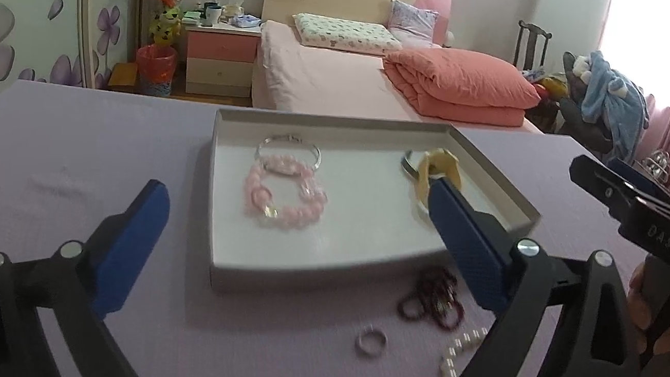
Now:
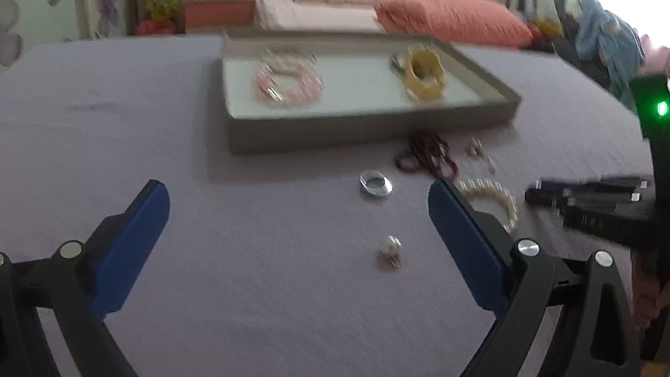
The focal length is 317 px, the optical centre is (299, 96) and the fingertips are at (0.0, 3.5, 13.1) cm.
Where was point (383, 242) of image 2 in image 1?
out of view
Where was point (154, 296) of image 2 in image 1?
out of view
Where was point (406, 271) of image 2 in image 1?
out of view
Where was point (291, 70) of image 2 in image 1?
[289, 170]
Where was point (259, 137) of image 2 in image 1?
[246, 284]
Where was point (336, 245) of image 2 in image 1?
out of view
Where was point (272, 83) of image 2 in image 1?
[266, 195]
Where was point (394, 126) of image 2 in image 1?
[403, 269]
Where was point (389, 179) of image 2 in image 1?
[388, 332]
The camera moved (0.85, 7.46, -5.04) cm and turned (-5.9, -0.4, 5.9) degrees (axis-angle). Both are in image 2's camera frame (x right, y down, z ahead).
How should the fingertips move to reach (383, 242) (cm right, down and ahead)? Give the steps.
Same point in image 1: out of view, so can't triangulate
Estimated depth ≈ 18.4 cm
Right of the camera ≈ 5.4 cm
Down from the camera ≈ 9.5 cm
From the fingertips = (right, down, depth) - fingertips = (5.4, 9.5, 18.4) - (0.0, 3.5, 13.1) = (5.4, 6.0, 5.3) cm
Between the fingers? no
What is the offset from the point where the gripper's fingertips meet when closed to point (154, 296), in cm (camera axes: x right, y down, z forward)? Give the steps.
Same point in image 1: out of view, so can't triangulate
Estimated depth ≈ 13.4 cm
Right of the camera ≈ -7.9 cm
Down from the camera ≈ 11.0 cm
From the fingertips = (right, down, depth) - fingertips = (-7.9, 11.0, 13.4) - (0.0, 3.5, 13.1) = (-7.9, 7.5, 0.3) cm
Between the fingers? no
